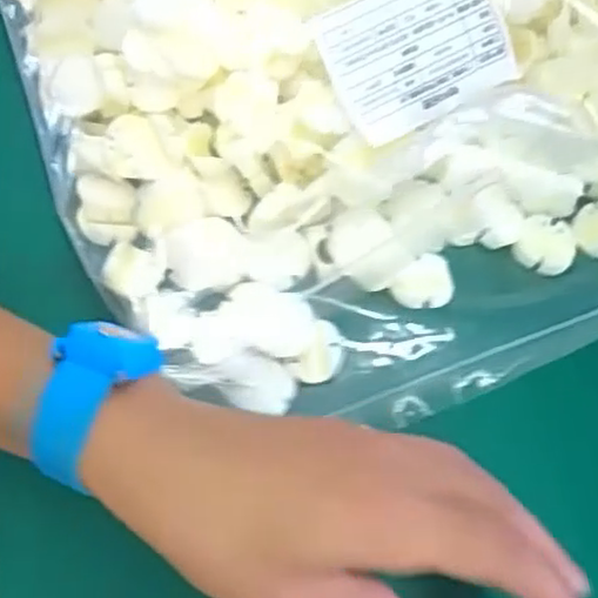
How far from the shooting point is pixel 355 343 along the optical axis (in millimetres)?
336

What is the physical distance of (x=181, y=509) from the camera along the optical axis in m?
0.238

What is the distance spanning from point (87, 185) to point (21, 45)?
0.085m

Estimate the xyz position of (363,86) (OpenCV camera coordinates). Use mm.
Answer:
(27, -88, 315)

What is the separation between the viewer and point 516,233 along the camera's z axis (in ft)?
1.165

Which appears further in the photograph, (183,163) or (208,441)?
(183,163)

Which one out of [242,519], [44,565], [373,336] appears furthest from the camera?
[373,336]

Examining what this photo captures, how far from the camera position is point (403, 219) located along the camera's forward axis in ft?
1.115

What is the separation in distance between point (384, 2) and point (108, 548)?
0.246 metres

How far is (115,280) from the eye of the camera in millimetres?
325

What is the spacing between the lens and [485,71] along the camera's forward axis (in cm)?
32.9

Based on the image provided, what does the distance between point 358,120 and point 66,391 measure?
0.521 feet

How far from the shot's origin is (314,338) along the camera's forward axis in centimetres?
33.1

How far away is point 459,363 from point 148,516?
0.522 feet

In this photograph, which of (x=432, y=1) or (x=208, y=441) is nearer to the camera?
(x=208, y=441)

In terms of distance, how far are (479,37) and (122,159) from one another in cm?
16.2

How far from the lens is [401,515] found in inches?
9.40

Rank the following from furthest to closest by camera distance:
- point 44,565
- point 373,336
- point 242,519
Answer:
point 373,336
point 44,565
point 242,519

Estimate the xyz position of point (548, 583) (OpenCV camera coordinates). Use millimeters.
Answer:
(76, 86, 252)

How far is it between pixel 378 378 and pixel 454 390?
0.033m

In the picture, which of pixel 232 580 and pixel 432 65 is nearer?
pixel 232 580

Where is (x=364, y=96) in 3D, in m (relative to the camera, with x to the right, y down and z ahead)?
(0.027, -0.084, 0.316)

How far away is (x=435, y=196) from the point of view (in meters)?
0.344
